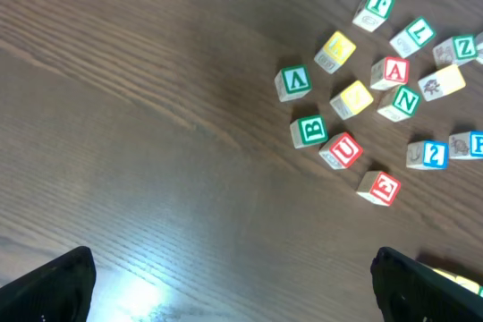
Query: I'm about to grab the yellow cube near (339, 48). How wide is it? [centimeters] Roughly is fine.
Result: About 3 centimeters
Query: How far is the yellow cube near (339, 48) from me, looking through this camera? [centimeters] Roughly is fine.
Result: About 33 centimeters
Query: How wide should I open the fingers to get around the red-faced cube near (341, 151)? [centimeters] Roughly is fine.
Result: About 4 centimeters
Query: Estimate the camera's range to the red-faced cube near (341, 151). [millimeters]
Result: About 324 millimeters
